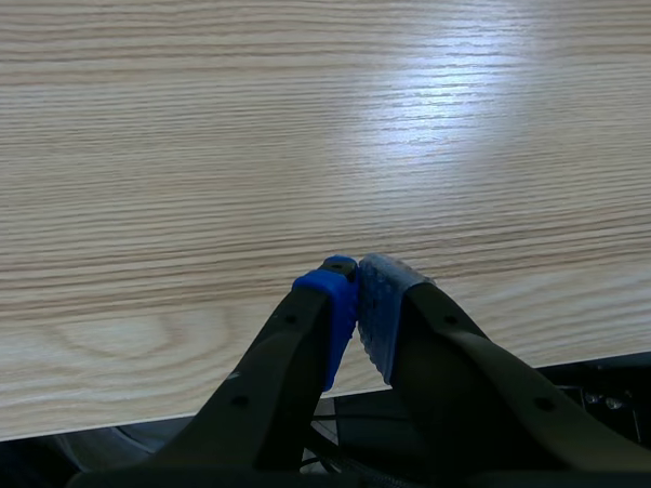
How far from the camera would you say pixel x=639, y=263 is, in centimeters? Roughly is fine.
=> Maybe 17 cm.
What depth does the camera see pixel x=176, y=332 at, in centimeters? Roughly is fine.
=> 14 cm, roughly.
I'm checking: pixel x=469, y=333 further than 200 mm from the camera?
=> no
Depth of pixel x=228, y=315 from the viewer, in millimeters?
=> Estimated at 146 mm.
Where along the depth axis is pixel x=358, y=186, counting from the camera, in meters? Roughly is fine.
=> Depth: 0.16 m.
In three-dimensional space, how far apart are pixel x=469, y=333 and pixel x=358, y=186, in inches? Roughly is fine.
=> Close to 3 in.
